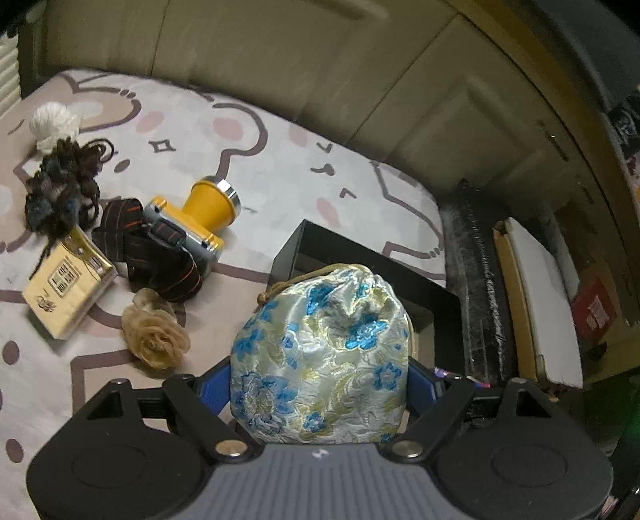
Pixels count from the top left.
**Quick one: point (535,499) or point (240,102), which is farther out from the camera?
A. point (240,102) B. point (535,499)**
A. point (240,102)

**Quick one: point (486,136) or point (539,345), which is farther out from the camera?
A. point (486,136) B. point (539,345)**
A. point (486,136)

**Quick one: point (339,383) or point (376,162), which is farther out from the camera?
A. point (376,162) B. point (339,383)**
A. point (376,162)

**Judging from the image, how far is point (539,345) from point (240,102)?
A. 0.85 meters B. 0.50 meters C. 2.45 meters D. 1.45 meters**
B. 0.50 meters

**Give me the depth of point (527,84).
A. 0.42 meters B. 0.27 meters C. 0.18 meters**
B. 0.27 meters

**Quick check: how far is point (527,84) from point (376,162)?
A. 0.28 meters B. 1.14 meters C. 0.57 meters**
A. 0.28 meters

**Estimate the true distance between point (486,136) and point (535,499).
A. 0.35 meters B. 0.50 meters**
B. 0.50 meters

